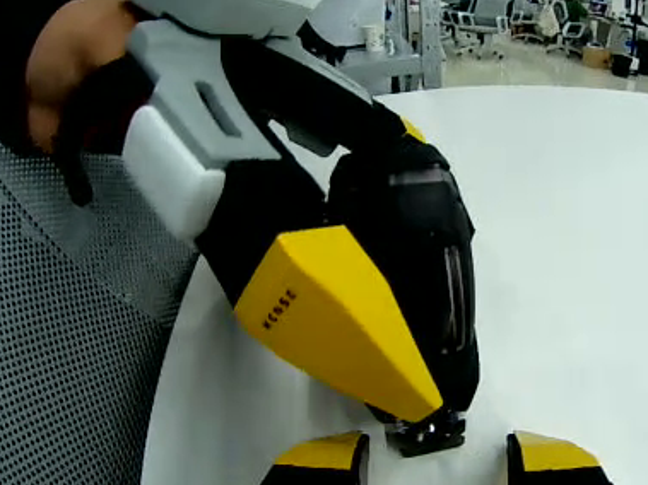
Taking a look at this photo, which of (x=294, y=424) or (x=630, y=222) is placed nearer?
(x=294, y=424)

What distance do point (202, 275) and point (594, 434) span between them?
0.783 feet

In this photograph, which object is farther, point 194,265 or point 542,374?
point 194,265

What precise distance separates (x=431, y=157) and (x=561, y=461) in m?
0.102

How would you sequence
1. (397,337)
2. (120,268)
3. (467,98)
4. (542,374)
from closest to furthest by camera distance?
(397,337), (542,374), (120,268), (467,98)

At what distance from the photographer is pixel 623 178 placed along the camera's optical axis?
0.219 meters

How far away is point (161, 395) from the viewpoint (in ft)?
0.555

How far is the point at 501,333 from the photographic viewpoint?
148 millimetres

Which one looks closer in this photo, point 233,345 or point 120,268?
point 233,345

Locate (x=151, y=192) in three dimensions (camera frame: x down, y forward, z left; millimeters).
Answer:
(-12, 76, 40)

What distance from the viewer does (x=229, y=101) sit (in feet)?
0.300

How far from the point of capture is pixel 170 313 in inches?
9.13

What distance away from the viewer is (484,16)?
3.084m

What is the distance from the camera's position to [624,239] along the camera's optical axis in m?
0.169

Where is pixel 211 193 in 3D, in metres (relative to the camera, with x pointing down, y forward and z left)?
(-0.010, 0.075, 0.025)

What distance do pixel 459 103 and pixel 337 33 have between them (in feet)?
2.537

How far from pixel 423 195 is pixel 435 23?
913mm

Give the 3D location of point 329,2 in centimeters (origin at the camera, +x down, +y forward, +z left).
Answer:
(-73.1, 94.4, 3.7)

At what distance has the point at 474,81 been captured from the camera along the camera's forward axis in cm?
265.2

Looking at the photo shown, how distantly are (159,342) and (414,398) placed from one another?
0.188 m

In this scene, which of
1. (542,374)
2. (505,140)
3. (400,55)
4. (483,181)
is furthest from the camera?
(400,55)

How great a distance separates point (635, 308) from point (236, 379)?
20.7 centimetres

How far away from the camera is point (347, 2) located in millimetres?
943
